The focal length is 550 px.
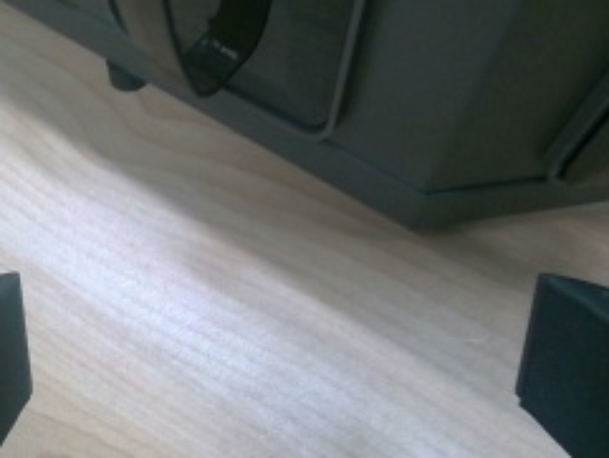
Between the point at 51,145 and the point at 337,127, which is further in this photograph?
the point at 51,145

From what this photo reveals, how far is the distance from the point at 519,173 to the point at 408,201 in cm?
3.0

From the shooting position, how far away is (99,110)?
8.03 inches

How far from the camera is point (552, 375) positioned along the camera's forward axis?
92 mm

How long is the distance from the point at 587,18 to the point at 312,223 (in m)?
0.096

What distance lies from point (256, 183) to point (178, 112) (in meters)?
0.044

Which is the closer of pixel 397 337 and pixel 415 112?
pixel 415 112

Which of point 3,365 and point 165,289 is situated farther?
point 165,289

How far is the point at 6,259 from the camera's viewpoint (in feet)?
0.561

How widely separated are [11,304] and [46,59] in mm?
170

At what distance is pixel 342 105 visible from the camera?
147 mm

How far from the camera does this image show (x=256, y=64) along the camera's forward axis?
0.158 metres

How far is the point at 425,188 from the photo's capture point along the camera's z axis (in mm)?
159

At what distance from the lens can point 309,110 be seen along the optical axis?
15.7cm

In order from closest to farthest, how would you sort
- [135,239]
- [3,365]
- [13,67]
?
[3,365] → [135,239] → [13,67]

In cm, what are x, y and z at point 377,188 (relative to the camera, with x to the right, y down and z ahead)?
(2.1, -1.2, 17.1)

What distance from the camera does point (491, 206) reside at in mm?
175

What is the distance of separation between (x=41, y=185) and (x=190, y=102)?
0.202 ft

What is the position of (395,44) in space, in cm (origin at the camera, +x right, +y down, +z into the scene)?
(1.9, -4.0, 12.5)

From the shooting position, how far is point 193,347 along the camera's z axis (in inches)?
6.36

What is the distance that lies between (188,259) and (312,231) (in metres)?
0.042

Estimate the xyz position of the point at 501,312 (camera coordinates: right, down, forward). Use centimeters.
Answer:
(5.9, 2.6, 17.7)

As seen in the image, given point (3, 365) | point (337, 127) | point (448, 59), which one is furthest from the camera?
point (337, 127)
